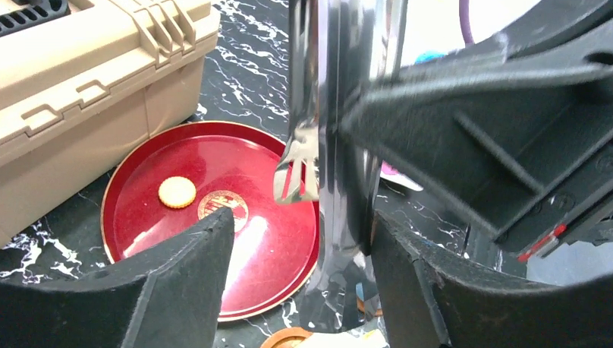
Tell me how far into the scene the point at <562, 177> sits, measured from the camera. Give it in mm. Use a full sentence.
The z-distance from the camera to the point at <562, 177> is 110 mm.
how far away is the point at <152, 281> from the dark-red tray at <139, 224>
Give it in mm. Use a full sentence.
The estimated distance from the point at <152, 281> to the dark-red tray at <139, 224> is 404 mm.
How much distance separates the camera from the point at <48, 178>? Give it in mm. Use a full sentence.
The point at <48, 178> lies at roughly 356 mm from the camera.
Between the point at <48, 178> and the point at <562, 177>, what's the distance? Give it in mm. Reply in plain English.
Straight-line distance, the point at <48, 178> to the point at <562, 177>: 446 mm.
